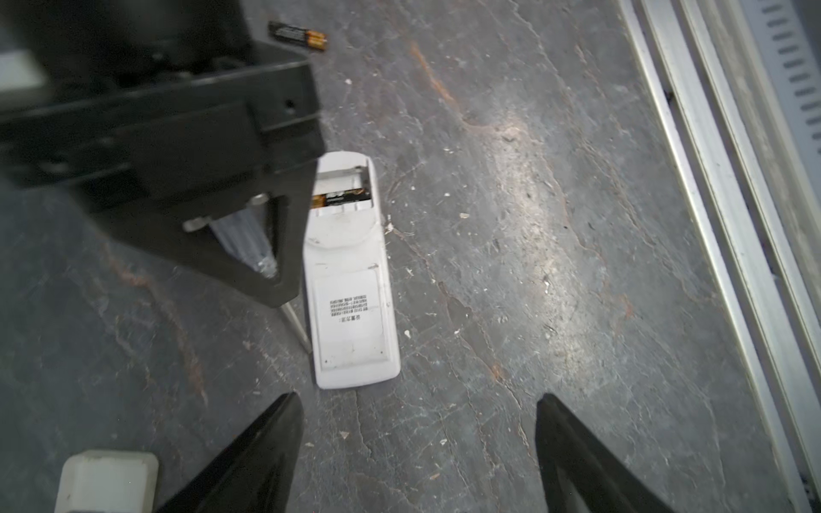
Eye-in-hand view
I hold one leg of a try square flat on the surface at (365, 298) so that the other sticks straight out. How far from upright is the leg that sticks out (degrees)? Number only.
2
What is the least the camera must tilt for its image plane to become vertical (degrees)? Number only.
86
